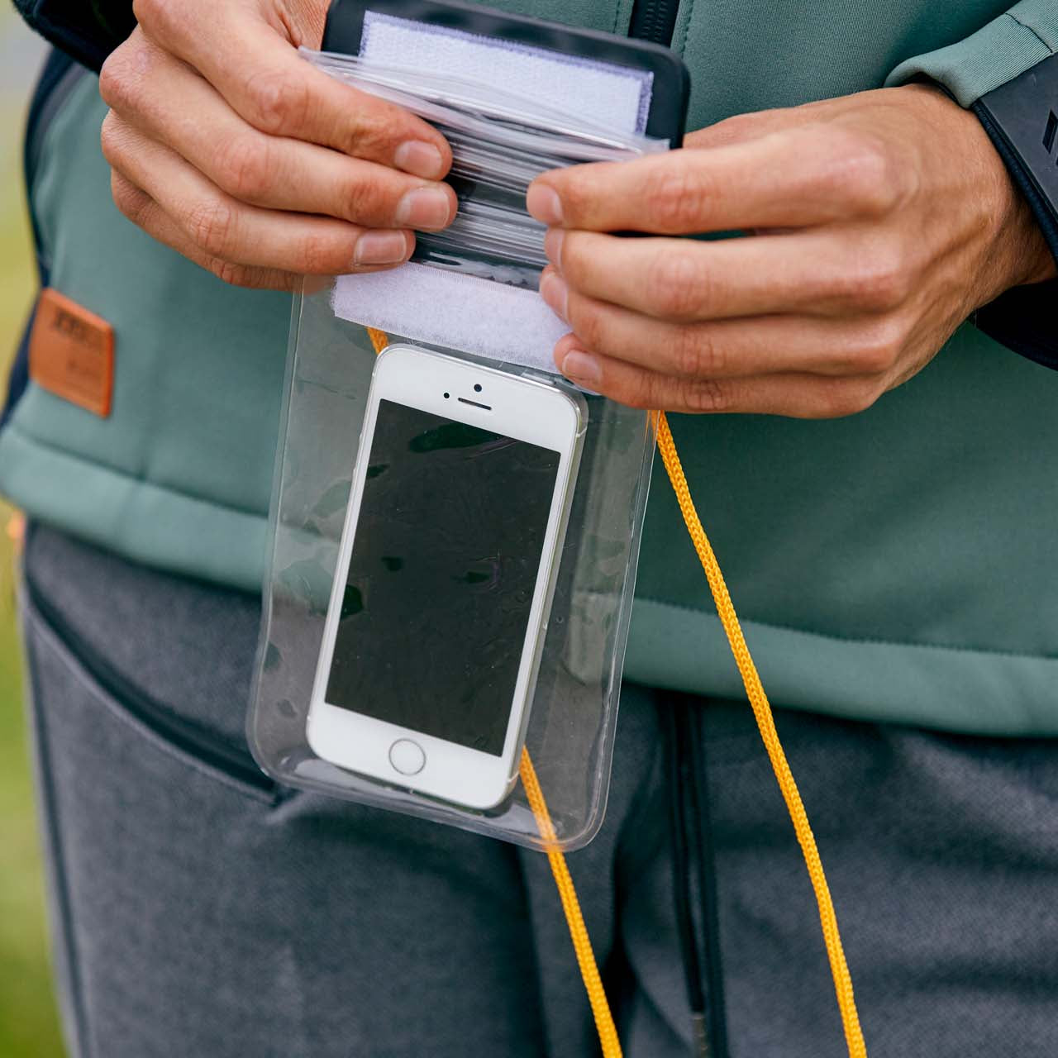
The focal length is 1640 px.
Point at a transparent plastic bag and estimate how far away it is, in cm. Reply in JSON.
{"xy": [407, 512], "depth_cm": 46.1}
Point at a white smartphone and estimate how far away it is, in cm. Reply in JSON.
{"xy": [446, 577], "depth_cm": 46.3}
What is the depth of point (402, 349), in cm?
45.3
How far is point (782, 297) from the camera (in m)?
0.392
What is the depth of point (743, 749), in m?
0.509
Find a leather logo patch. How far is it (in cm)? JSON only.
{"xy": [72, 354], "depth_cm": 55.3}
